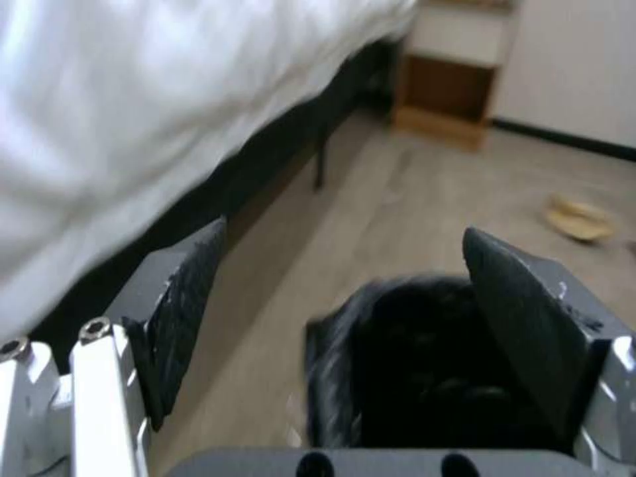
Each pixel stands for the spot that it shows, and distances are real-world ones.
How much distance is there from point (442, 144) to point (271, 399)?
1238 millimetres

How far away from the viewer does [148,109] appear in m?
0.301

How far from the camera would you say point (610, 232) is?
3.428 ft

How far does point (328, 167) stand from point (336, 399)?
1039mm

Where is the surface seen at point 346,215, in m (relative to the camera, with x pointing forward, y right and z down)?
(1.000, 0.091, -0.053)

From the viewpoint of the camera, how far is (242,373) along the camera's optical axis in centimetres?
59.2

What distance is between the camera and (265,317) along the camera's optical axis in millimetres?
694

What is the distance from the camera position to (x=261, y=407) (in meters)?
0.551

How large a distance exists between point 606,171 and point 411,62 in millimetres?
929

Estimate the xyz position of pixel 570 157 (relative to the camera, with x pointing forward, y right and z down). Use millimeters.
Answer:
(1497, 1179, -284)

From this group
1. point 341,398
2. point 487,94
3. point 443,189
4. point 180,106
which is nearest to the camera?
point 341,398

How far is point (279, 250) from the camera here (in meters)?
0.858

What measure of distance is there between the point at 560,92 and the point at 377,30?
107.5 cm

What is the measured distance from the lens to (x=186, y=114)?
0.345 meters

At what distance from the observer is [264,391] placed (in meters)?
0.571

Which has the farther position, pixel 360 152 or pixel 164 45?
pixel 360 152

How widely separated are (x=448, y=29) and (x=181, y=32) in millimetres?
1277

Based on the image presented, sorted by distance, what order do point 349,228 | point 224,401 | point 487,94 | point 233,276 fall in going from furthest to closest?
point 487,94 → point 349,228 → point 233,276 → point 224,401

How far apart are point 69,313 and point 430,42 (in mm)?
1417

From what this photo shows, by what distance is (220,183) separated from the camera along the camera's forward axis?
491mm

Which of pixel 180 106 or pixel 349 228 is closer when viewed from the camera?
pixel 180 106

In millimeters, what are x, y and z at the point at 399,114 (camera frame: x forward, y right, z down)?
(1525, 388, -436)

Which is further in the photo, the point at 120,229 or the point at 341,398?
the point at 120,229
